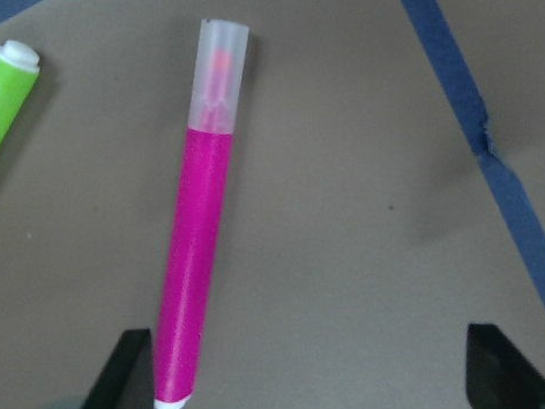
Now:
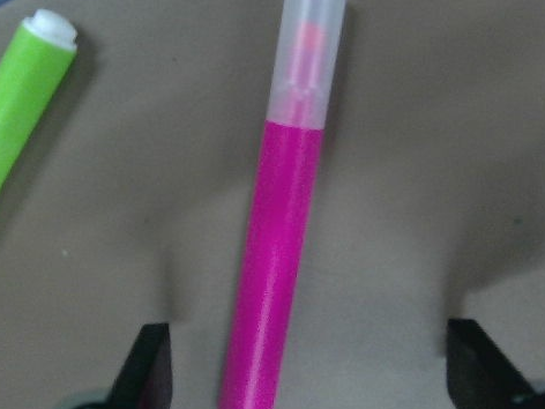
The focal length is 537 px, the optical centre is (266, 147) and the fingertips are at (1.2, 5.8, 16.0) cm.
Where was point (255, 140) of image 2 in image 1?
[181, 142]
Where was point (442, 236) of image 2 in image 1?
[331, 220]
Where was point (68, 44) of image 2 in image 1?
[32, 68]
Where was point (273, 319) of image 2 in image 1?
[193, 289]
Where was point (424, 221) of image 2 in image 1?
[316, 208]
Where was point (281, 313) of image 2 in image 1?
[200, 284]
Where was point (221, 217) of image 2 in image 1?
[155, 205]
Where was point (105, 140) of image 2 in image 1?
[62, 144]
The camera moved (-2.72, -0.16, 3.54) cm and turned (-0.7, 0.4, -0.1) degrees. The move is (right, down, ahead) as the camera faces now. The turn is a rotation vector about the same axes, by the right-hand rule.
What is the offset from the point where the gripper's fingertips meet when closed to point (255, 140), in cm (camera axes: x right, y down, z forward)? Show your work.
Match in image 1: (181, 142)
Lens distortion: small
With the camera's turn undone = (181, 142) rotated by (0.7, -0.4, 0.1) degrees = (177, 135)
Shift in x = 177 - 255 = -78 px
Pixels from centre = 177 - 266 = -89 px
Depth = (focal length · move right - pixels from centre · move ahead) / shift = (537 · (-2.72) - (-89) · 3.54) / (-78) = (-1460.64 - (-315.06)) / (-78) = -1145.58 / (-78) = 14.7 cm
Right of the camera = (x - centre x) · depth / focal length = (255 - 266) · 14.7 / 537 = -0.3 cm
Down from the camera = (y - centre y) · depth / focal length = (140 - 147) · 14.7 / 537 = -0.2 cm
Offset = (right, down, depth) - fingertips = (-0.3, -0.2, 14.7) - (1.2, 5.8, 16.0) = (-1.5, -6.0, -1.3) cm
Between the fingers? no
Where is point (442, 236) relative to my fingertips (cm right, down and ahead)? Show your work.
Match in image 1: (331, 220)
Lens distortion: small
With the camera's turn undone = (331, 220) rotated by (0.7, -0.4, 0.1) degrees = (327, 213)
Shift in x = 327 - 442 = -115 px
Pixels from centre = 327 - 266 = 61 px
Depth = (focal length · move right - pixels from centre · move ahead) / shift = (537 · (-2.72) - 61 · 3.54) / (-115) = (-1460.64 - 215.94) / (-115) = -1676.58 / (-115) = 14.6 cm
Right of the camera = (x - centre x) · depth / focal length = (442 - 266) · 14.6 / 537 = 4.8 cm
Down from the camera = (y - centre y) · depth / focal length = (236 - 147) · 14.6 / 537 = 2.4 cm
Offset = (right, down, depth) - fingertips = (4.8, 2.4, 14.6) - (1.2, 5.8, 16.0) = (3.6, -3.4, -1.4) cm
Between the fingers? no
